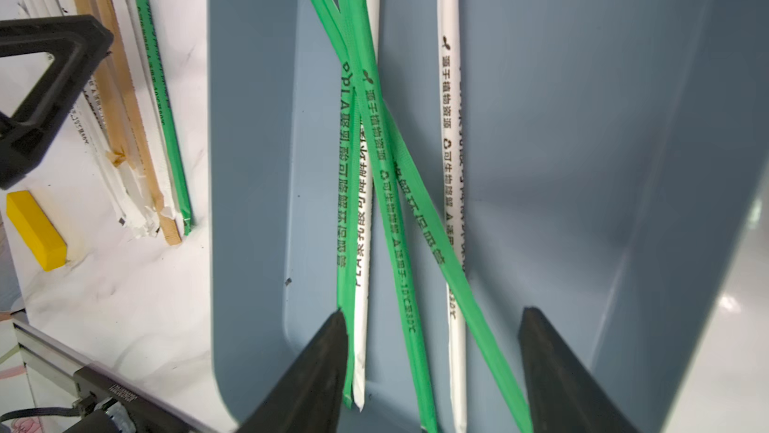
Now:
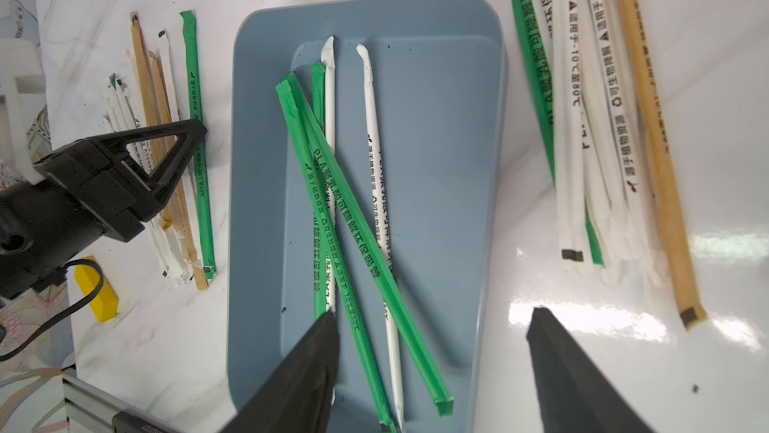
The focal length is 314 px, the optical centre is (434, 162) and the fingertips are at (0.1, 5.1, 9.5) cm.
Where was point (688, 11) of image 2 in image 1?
out of view
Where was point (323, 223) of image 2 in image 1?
[355, 174]
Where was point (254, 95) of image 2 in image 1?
out of view
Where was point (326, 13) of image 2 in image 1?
out of view
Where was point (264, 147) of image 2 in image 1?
[261, 52]
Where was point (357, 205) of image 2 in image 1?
[410, 157]
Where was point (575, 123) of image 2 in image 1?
out of view
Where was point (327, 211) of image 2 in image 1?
[364, 157]
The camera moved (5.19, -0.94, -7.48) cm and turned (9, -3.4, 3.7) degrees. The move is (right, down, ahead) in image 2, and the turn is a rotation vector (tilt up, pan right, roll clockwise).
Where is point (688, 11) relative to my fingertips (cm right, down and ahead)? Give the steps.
Match in image 1: out of view, so can't triangulate
Depth by eye ~ 13.7 cm
Right of the camera ~ 11.2 cm
Down from the camera ~ -6.1 cm
From the fingertips = (right, down, depth) - fingertips = (11.2, -6.1, 13.7) - (0.1, 5.1, 9.5) = (11.1, -11.2, 4.2) cm
Between the fingers? no
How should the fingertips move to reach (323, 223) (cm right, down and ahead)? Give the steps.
Match in image 1: (355, 174)
Lens distortion: small
Without the rotation = (355, 174) rotated by (-9, 3.4, -3.7) degrees = (376, 228)
Disparity in x = 376 - 323 = 53 px
Pixels from centre = 376 - 434 = -58 px
Depth = (focal length * move right - pixels from centre * move ahead) / disparity = (314 * 5.19 - (-58) * (-7.48)) / 53 = (1629.66 - 433.84) / 53 = 1195.82 / 53 = 22.6 cm
Right of the camera ~ -8.0 cm
Down from the camera ~ 4.1 cm
From the fingertips = (right, down, depth) - fingertips = (-8.0, 4.1, 22.6) - (0.1, 5.1, 9.5) = (-8.1, -1.0, 13.1) cm
Between the fingers? no
